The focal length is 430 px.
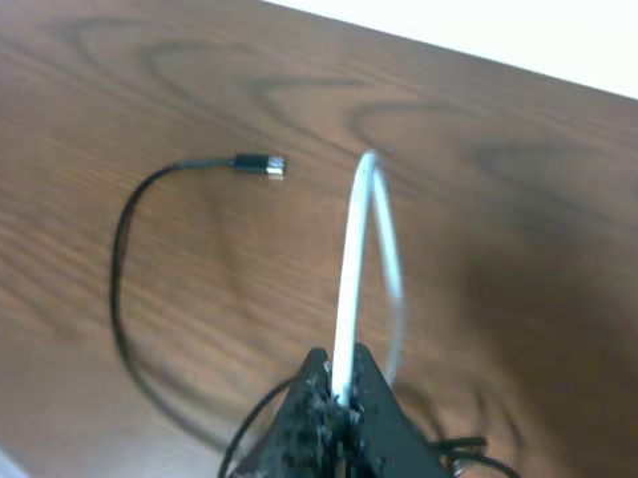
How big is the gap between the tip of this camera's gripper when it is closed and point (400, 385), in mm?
206

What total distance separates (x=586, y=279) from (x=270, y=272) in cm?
23.1

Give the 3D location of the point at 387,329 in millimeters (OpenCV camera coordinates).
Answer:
(48, 63, 298)

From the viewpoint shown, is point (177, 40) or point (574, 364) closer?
point (574, 364)

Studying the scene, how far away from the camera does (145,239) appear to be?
0.329m

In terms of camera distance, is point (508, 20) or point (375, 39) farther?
point (375, 39)

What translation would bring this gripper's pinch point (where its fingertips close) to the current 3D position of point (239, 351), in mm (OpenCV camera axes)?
(-56, 42, 200)

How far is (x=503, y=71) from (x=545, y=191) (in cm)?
12.5

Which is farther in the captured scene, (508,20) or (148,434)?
(508,20)

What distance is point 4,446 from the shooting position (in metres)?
0.277

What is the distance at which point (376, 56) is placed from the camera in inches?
15.47

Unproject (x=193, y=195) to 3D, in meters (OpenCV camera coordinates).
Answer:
(-0.099, -0.034, 0.342)

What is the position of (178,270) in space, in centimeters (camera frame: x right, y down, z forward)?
(-10.3, 2.3, 31.9)

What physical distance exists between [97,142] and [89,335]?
0.162 metres

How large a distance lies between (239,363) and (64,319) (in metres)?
0.130

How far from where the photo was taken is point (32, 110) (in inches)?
14.88

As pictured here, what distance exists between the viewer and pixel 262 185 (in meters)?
0.344

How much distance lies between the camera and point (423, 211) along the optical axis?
0.332m

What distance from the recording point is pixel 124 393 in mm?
287

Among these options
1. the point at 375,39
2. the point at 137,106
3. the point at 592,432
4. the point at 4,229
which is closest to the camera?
the point at 592,432

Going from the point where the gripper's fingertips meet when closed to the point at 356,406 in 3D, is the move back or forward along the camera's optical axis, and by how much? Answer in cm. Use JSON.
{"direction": "back", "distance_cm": 1.7}

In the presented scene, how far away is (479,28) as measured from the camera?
1.202 feet

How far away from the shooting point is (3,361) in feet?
0.974

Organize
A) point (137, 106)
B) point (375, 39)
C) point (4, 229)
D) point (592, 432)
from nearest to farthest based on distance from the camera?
point (592, 432) < point (4, 229) < point (137, 106) < point (375, 39)

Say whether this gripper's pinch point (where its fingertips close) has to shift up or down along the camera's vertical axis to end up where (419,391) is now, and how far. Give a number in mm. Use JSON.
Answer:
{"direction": "down", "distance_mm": 66}

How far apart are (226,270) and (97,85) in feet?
0.716

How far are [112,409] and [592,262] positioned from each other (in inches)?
13.84
